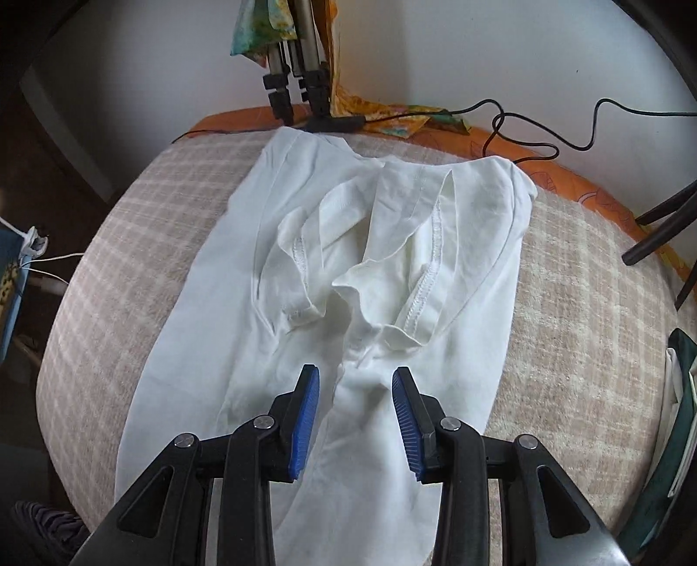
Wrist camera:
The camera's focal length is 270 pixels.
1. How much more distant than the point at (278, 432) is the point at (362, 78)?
18.2 centimetres.
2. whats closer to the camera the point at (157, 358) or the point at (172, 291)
The point at (157, 358).
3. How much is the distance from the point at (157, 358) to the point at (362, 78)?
38.5 centimetres.
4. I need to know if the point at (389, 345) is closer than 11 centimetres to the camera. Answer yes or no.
No.
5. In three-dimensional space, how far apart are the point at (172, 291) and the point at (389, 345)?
20.3 centimetres.
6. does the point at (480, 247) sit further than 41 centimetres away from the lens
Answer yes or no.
No.
